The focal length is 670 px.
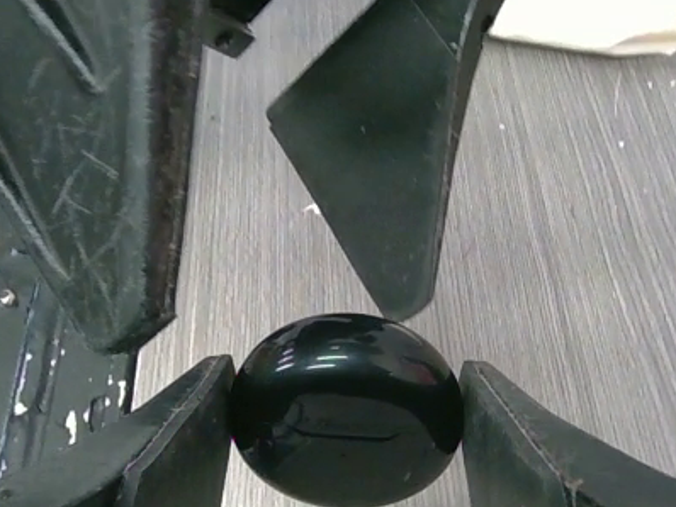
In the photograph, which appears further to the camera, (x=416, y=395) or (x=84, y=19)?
(x=416, y=395)

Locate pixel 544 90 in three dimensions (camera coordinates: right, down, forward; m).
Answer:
(0.134, -0.105, 0.436)

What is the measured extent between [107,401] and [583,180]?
29.6 cm

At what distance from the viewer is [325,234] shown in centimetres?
39.2

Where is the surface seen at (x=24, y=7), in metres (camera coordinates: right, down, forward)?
(-0.042, -0.033, 0.093)

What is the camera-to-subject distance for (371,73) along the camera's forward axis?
18.0 centimetres

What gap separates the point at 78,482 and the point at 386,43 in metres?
0.14

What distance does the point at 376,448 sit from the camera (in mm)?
131

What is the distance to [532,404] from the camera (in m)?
0.11

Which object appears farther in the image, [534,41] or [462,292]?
[534,41]

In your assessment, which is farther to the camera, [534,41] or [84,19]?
[534,41]

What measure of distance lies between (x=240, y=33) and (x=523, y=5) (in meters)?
0.31

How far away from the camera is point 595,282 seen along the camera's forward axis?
0.36m

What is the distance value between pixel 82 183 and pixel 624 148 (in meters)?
0.38

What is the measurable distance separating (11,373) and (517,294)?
277mm

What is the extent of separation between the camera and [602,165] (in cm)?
39.9

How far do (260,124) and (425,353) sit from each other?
339 mm

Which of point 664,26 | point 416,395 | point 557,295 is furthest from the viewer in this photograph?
point 664,26

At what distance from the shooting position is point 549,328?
13.57 inches

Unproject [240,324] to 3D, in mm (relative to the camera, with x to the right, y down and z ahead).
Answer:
(-53, 39, 365)

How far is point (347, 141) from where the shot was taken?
7.21 inches

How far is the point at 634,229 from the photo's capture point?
37.1cm

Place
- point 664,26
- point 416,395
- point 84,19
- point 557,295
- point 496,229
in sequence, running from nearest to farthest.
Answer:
point 84,19, point 416,395, point 557,295, point 496,229, point 664,26
